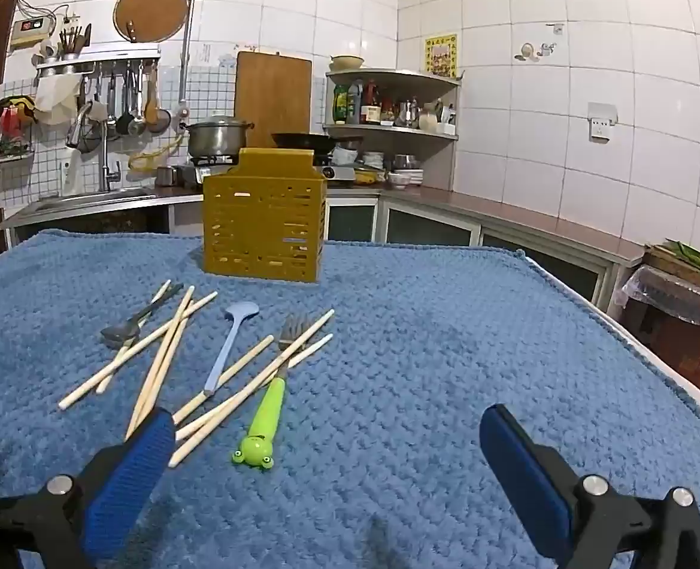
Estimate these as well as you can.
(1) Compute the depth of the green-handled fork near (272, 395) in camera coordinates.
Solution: Estimated at 0.236 meters.
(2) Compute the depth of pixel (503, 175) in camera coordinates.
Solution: Estimated at 1.697 meters.
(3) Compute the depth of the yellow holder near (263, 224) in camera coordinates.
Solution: Estimated at 0.441 meters.
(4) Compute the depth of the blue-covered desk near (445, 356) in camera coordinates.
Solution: Estimated at 0.322 meters.
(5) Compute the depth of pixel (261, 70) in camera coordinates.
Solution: Estimated at 1.635 meters.
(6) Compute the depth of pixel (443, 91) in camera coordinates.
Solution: Estimated at 1.839 meters.
